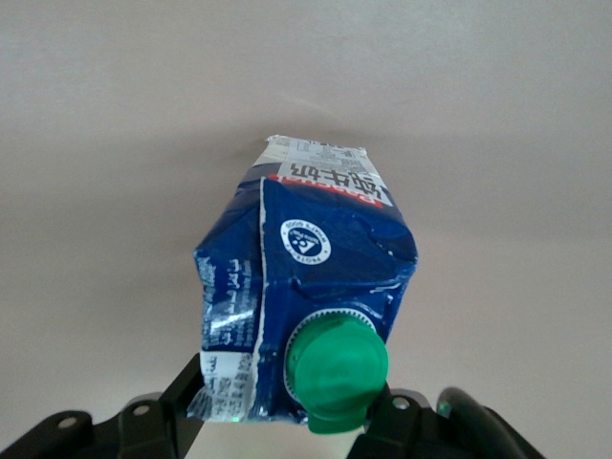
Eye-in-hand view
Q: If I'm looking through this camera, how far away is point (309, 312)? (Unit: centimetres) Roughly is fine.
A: Its depth is about 12 centimetres.
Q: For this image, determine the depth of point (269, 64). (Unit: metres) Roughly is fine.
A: Around 0.30 metres.
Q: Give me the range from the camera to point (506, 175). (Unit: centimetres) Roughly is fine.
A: Estimated at 33 centimetres.
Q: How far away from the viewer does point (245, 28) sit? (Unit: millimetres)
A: Around 295 millimetres.
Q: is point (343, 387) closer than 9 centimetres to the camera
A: No
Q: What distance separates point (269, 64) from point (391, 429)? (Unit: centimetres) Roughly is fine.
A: I'd say 29 centimetres.
